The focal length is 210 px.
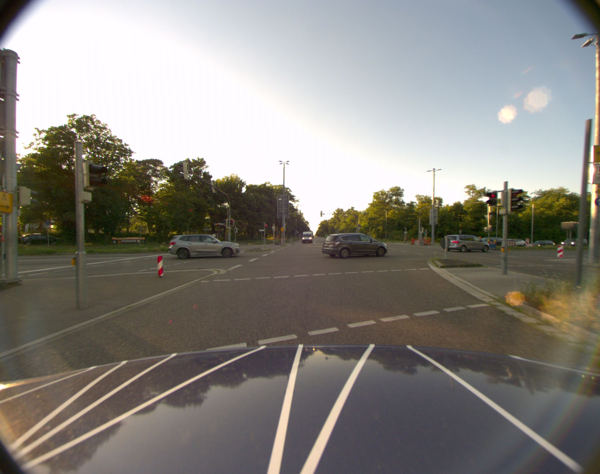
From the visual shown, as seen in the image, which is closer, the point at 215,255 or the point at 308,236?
the point at 215,255

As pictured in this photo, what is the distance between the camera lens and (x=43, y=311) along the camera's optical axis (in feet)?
15.6

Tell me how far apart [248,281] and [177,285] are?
2.34m

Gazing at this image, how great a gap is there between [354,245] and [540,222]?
80.1 m

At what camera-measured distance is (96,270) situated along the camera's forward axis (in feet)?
33.7

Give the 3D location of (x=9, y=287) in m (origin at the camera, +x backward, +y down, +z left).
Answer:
(-6.43, 1.47, 8.90)

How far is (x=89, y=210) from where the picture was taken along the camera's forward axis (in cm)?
2816

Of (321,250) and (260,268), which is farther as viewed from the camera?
(321,250)

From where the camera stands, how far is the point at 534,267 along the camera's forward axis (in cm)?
1095

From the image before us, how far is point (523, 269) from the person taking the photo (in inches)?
401

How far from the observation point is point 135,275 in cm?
918

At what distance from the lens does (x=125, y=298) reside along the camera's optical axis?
5.75 meters

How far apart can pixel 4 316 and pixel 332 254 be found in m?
12.1

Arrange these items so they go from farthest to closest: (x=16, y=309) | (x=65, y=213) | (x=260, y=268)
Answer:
(x=65, y=213) → (x=260, y=268) → (x=16, y=309)

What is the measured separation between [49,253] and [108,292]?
51.1ft

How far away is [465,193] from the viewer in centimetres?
7396

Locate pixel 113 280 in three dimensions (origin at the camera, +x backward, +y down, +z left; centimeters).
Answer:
(-808, 159, 719)

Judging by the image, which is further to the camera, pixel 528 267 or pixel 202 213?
pixel 202 213

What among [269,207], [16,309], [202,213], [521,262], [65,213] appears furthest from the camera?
[269,207]

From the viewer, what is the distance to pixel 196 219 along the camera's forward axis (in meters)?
38.7

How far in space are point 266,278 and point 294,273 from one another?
1461 millimetres

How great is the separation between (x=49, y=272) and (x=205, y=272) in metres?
7.20

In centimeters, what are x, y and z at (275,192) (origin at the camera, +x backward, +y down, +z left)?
(-6998, -1567, 863)
